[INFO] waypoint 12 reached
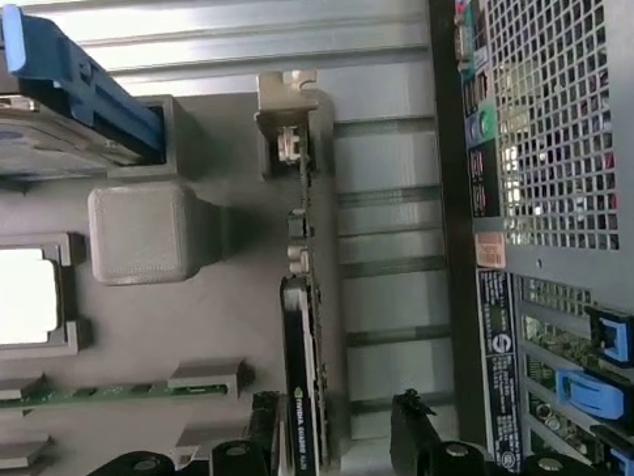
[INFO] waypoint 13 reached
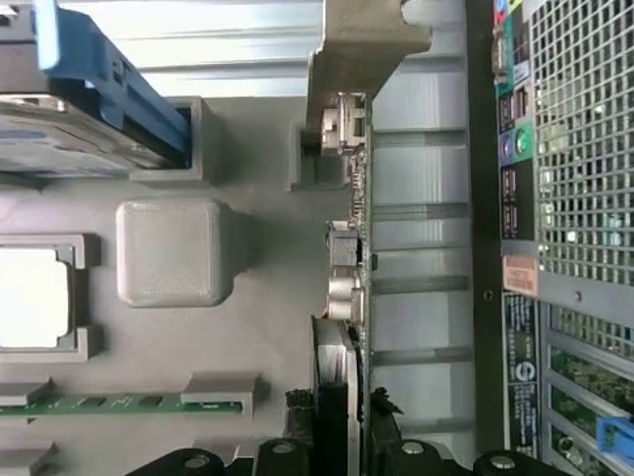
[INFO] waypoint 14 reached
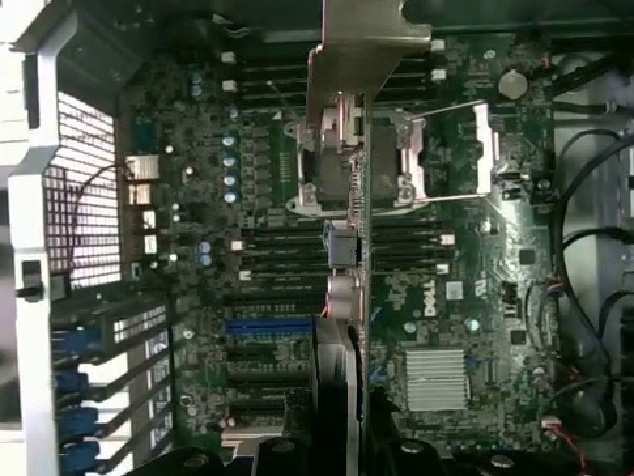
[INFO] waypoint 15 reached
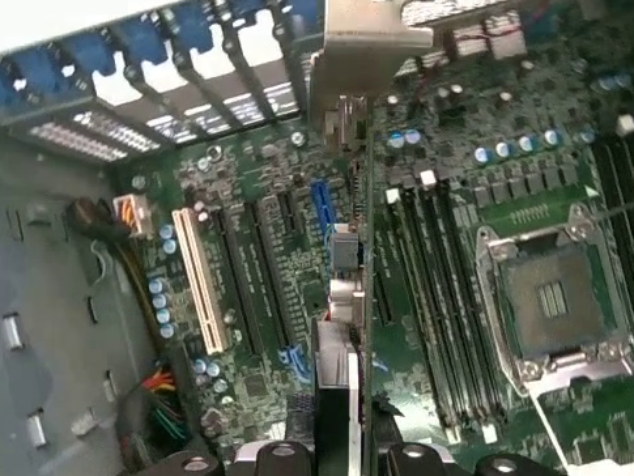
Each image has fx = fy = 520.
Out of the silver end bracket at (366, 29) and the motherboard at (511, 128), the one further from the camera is the motherboard.
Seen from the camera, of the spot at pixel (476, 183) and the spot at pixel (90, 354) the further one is the spot at pixel (476, 183).
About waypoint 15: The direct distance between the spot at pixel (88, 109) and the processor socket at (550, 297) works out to 26.3 cm.
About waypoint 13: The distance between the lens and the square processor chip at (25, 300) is 25.7 cm.
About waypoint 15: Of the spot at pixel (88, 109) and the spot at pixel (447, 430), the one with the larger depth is the spot at pixel (447, 430).
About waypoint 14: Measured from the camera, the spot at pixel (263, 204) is 37.9 cm away.
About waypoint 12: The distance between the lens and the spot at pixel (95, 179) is 28.0 cm.
